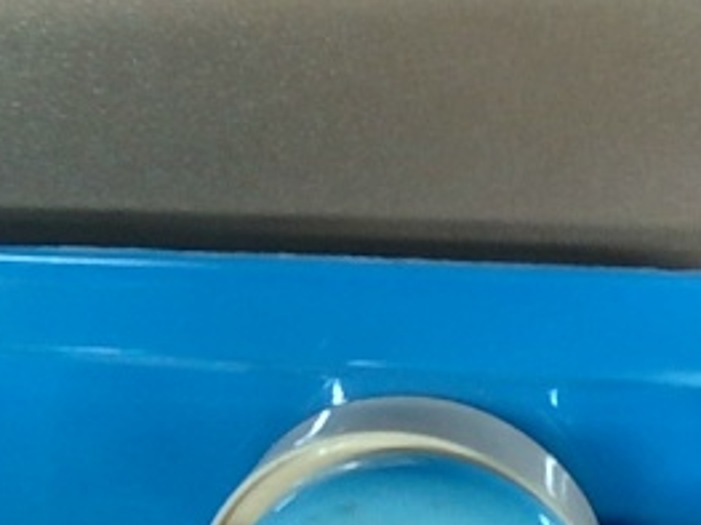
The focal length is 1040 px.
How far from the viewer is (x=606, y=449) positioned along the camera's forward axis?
153 millimetres

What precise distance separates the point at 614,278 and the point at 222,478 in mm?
78

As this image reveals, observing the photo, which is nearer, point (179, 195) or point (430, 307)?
point (430, 307)

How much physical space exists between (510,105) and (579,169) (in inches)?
0.54

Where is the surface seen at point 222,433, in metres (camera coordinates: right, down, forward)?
(-0.020, 0.027, 0.167)

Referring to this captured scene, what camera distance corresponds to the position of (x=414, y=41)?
0.486 feet

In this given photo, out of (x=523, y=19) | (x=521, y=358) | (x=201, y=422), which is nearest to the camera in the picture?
(x=521, y=358)

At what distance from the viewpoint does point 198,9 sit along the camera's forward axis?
0.155 meters

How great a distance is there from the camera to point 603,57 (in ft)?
0.468

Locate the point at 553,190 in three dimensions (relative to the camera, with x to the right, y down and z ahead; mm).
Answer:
(30, -11, 149)

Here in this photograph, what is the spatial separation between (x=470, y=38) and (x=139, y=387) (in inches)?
2.96

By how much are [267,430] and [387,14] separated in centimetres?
6.7

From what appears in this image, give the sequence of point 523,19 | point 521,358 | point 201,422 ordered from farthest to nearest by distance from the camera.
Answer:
point 201,422 > point 523,19 > point 521,358

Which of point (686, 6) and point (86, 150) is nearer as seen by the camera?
point (686, 6)

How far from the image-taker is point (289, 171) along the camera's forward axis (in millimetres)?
157

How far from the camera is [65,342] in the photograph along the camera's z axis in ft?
0.448

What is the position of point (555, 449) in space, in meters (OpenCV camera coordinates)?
(0.031, 0.028, 0.155)

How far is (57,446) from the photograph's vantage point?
175mm

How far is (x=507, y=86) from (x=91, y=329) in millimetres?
65

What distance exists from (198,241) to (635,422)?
7.2 centimetres

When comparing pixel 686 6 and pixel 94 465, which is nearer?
pixel 686 6

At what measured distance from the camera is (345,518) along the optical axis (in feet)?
0.443

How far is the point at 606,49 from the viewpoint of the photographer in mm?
142
